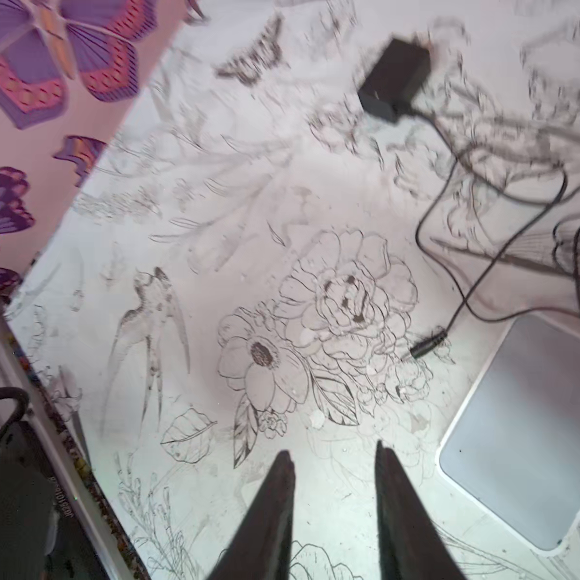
<question>Where's the black adapter at (400,71) relative to the claw, left or right? Return JSON.</question>
<answer>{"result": "right"}</answer>
<question>How far in front of the tool tip does the black adapter at (400,71) sit along the tool axis, ignoring sideways offset in mm? Roughly is fine. Return JSON.</question>
<answer>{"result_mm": 225}</answer>
<question>How far should the fingers shift up or down, in the wrist frame, to be in line with the black adapter at (400,71) in mm? Roughly is fine. Return JSON. Use signs: + is down.</question>
<answer>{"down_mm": -110}</answer>
